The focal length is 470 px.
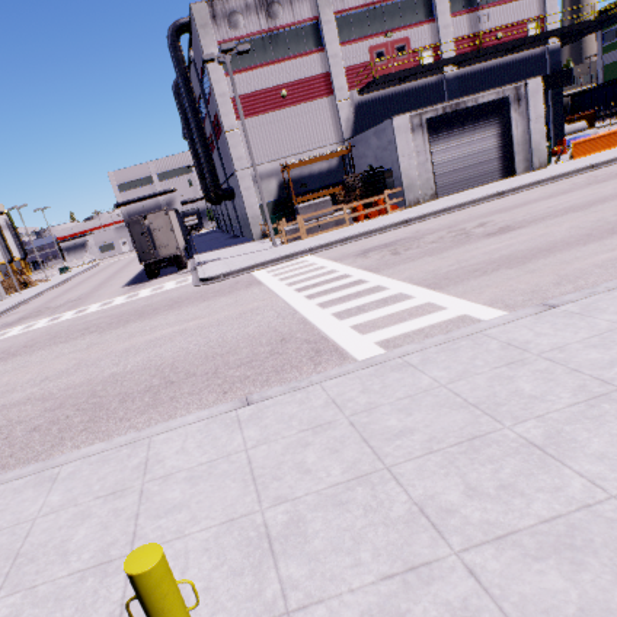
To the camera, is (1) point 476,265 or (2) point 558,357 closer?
(2) point 558,357

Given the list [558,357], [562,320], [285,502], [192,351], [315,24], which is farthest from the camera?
[315,24]

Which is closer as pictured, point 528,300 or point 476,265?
point 528,300

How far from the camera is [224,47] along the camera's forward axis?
23.4 m

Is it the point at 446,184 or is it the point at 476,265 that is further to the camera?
the point at 446,184

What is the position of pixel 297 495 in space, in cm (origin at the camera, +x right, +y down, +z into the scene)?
(-11, 185, 441)

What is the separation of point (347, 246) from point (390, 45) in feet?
65.4

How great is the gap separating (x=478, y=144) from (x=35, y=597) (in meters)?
30.5

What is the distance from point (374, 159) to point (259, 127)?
27.4 ft

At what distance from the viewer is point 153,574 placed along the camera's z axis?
2.18m

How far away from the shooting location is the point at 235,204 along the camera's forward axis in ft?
135

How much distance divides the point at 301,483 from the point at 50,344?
15.9 metres

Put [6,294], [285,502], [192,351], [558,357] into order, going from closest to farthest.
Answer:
[285,502] → [558,357] → [192,351] → [6,294]

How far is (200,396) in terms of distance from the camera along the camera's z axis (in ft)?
27.1

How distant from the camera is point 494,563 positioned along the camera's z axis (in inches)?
127

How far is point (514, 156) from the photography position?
96.6 ft

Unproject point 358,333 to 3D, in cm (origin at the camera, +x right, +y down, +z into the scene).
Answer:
(98, 56, 958)

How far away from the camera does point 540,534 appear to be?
3398 millimetres

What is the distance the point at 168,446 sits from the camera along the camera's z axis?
6.04 metres

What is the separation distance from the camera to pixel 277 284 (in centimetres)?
1712

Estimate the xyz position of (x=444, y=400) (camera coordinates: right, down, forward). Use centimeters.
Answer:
(159, 112, 561)

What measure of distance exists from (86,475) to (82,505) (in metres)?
0.76

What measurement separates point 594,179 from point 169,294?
1942 cm
